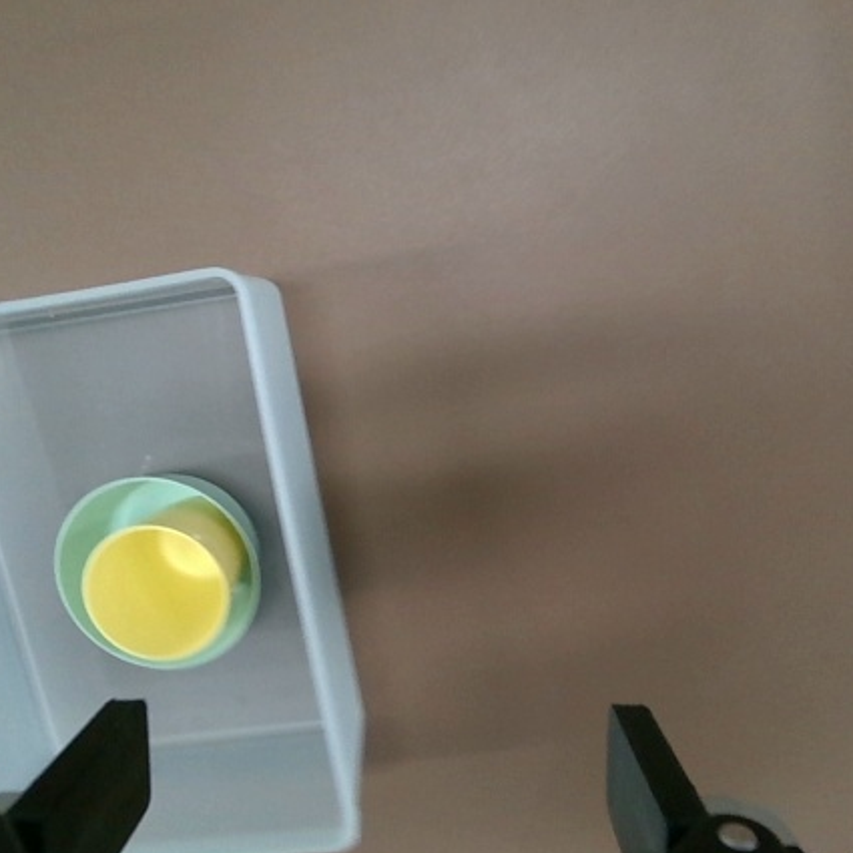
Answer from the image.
Would shoving the cup rightward bring it closer to the middle of the picture?
yes
Is it true that the cup is anywhere but the left half of the image?
no
